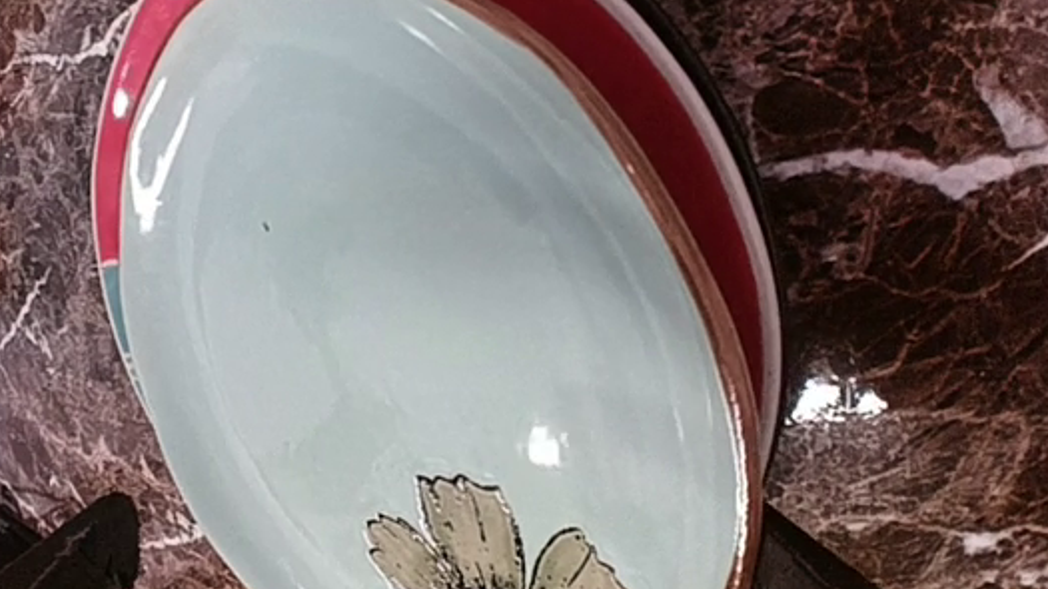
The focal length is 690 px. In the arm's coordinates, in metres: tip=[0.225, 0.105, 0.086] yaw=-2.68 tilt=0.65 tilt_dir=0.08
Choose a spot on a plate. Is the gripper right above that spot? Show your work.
Plate: pixel (446, 388)
Going straight down, the gripper lands at: (550, 436)
Offset right in the picture ≈ -0.027 m
Offset up in the picture ≈ 0.001 m
Picture right, in the arm's axes = (cos(yaw), sin(yaw)) = (cos(-2.68), sin(-2.68)) = (-0.895, -0.445)
Picture up, in the arm's axes = (-sin(yaw), cos(yaw)) = (0.445, -0.895)
Move = offset right × picture right + offset up × picture up = -0.027 × (-0.895, -0.445) + 0.001 × (0.445, -0.895) = (0.025, 0.011) m
New position = tip + move = (0.225, 0.105) + (0.025, 0.011) = (0.250, 0.116) m
Distance to move = √(0.025² + 0.011²) = 0.027 m
Lined up (within 0.02 m)? 0.027 ≥ 0.02, so no
